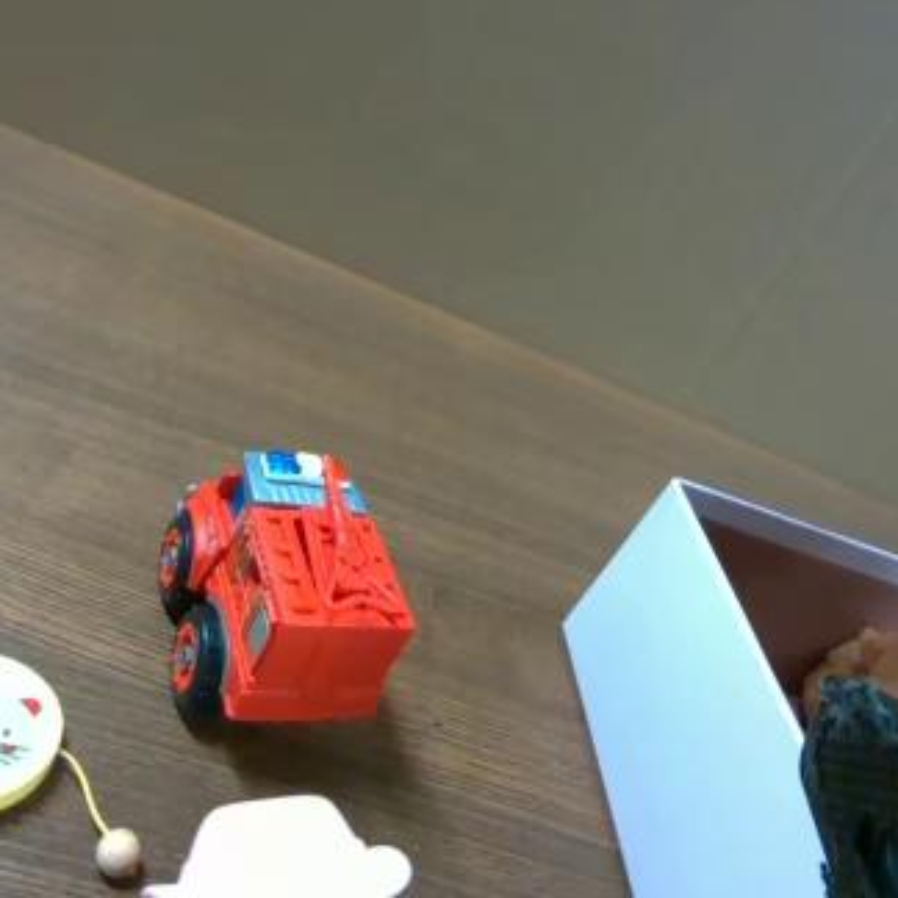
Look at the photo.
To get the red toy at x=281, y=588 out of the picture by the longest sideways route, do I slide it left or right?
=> right
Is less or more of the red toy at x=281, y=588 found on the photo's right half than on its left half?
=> less
